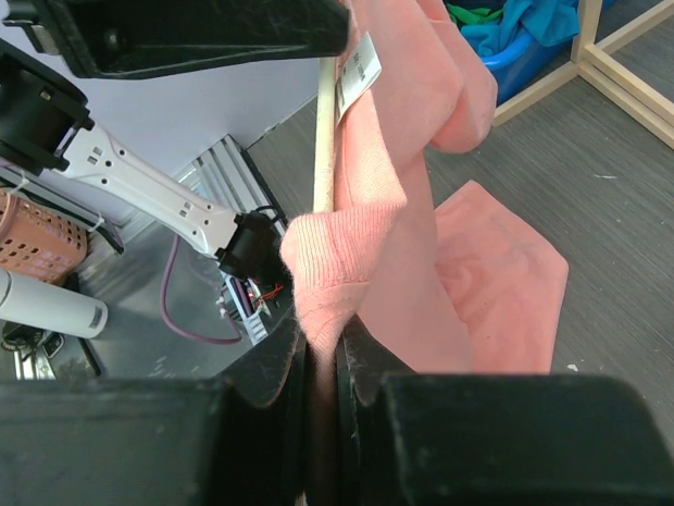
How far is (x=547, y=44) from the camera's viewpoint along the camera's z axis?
0.492 meters

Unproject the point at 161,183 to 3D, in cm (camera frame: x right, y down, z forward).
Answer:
(-19.4, -7.7, 46.7)

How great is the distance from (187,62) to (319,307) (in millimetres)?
91

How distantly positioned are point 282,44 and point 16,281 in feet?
2.188

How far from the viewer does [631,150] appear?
53.6cm

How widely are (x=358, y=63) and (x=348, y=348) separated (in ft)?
0.330

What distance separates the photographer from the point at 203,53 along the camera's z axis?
136 mm

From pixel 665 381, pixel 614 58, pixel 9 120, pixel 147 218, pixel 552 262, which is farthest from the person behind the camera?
pixel 147 218

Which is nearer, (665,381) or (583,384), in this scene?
(583,384)

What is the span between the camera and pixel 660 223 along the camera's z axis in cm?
49.4

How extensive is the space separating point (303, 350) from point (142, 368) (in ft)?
2.241

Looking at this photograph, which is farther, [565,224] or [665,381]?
[565,224]

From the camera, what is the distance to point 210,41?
0.135m

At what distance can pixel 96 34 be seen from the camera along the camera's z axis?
0.127 meters

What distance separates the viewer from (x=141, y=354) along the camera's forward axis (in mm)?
696

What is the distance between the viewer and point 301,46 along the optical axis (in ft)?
0.444

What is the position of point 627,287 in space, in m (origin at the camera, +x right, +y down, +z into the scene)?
(0.327, 0.039, 0.482)

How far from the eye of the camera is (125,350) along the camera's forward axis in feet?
2.335

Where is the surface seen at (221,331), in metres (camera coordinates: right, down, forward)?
(-0.179, 0.121, 0.656)

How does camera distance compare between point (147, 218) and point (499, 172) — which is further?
point (147, 218)

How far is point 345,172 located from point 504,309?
17.24 inches

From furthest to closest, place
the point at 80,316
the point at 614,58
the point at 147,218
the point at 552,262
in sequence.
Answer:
the point at 147,218 > the point at 80,316 > the point at 614,58 > the point at 552,262

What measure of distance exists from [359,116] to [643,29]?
64.9 cm
